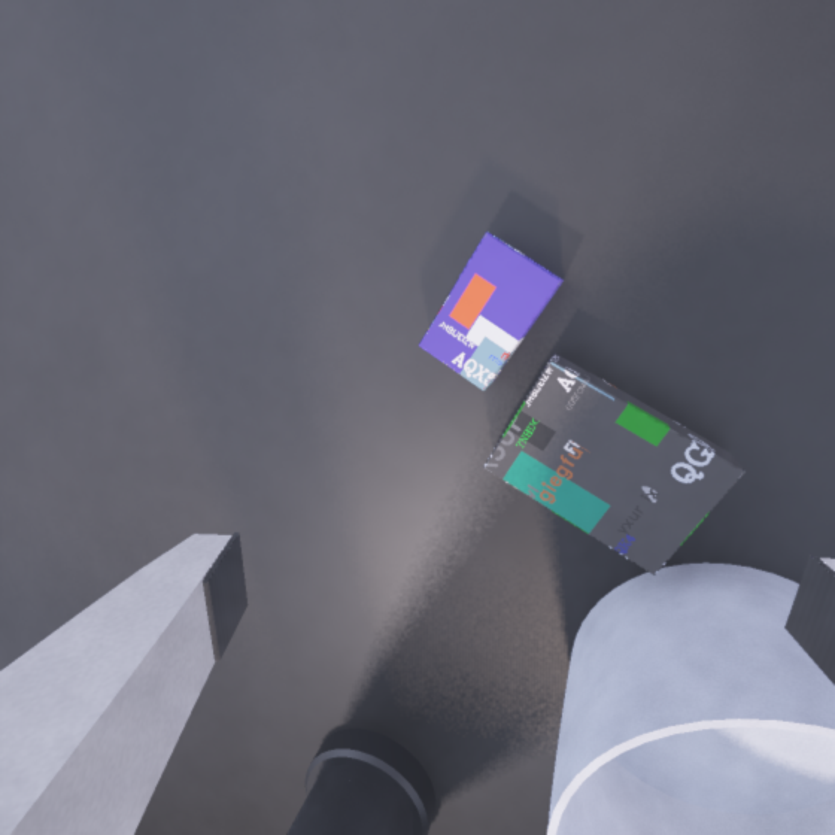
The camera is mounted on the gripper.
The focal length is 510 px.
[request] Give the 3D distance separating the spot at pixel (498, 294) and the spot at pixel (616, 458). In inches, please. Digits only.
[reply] 3.5
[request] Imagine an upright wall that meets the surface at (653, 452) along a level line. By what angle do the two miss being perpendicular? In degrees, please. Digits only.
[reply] 0
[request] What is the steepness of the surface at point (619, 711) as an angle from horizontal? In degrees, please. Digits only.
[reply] 88
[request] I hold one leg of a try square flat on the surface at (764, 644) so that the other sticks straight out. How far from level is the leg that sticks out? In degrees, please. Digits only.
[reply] 3
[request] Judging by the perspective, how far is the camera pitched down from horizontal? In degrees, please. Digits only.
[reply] 67
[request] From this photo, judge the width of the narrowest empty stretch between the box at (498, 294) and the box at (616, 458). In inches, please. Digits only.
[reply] 0.6
